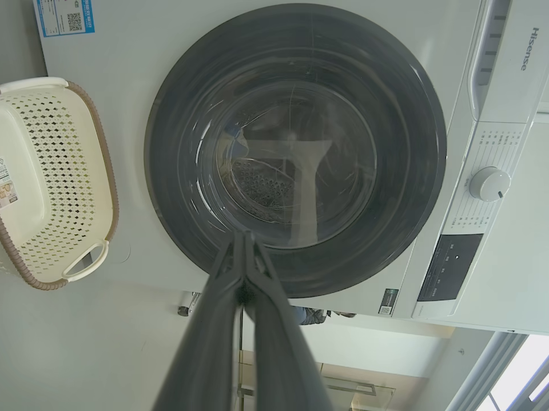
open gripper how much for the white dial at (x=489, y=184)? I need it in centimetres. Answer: Roughly 5.2 cm
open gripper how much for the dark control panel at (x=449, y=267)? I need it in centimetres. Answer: Roughly 6.6 cm
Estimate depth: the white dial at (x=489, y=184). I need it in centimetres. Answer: Roughly 39.1 cm
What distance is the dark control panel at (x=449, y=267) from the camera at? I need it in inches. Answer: Roughly 18.3 in
